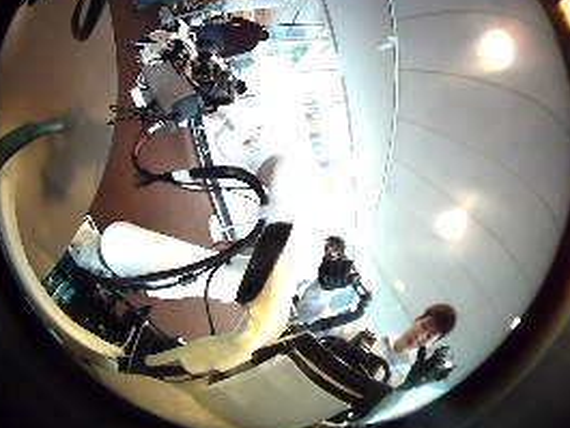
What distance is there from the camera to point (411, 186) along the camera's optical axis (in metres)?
1.792

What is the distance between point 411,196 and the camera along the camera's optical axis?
1846 millimetres

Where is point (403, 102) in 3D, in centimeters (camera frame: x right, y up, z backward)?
(147.8, 116.9, -135.5)

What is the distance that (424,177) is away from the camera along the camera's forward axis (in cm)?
154.7

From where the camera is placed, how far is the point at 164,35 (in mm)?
83

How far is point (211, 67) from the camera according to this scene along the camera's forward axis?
0.170m

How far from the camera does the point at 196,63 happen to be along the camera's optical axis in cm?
14.5

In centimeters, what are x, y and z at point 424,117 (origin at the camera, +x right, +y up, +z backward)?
(155.9, 85.5, -119.9)

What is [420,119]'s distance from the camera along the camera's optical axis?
1.263 m

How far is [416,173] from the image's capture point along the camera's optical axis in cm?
164.8

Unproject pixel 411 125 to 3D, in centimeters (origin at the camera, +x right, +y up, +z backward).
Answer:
(153.1, 86.6, -141.5)

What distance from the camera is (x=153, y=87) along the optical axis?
0.090 metres
